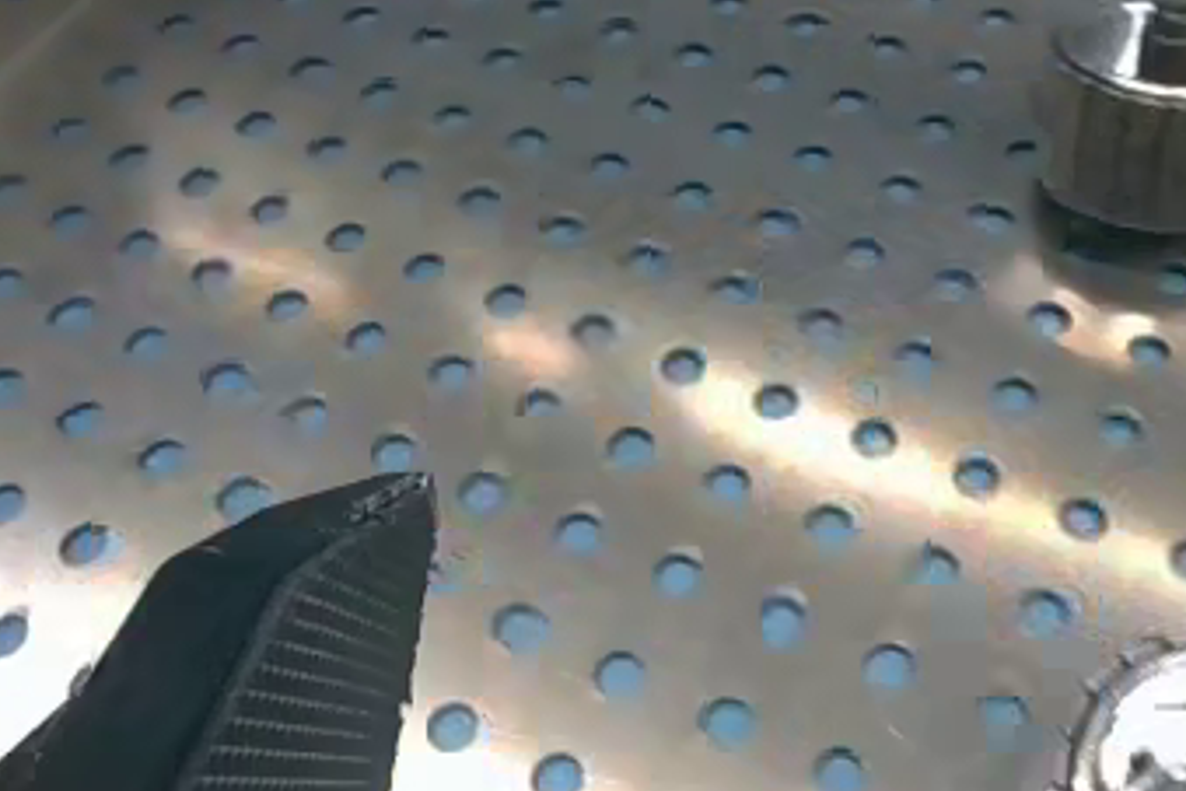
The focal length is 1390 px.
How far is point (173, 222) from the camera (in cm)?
24.0
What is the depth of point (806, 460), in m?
0.210
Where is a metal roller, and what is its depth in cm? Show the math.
Location: (1163, 99)
Edge pixels: (1143, 228), (1175, 6)
Apparent span = sqrt((1175 - 1143)**2 + (228 - 6)**2) = 224 px
Real span ~ 3.5 cm
Distance from the camera = focal length * real span / apparent span = 1390 * 3.5 / 224 = 21.7 cm
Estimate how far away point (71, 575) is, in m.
0.199
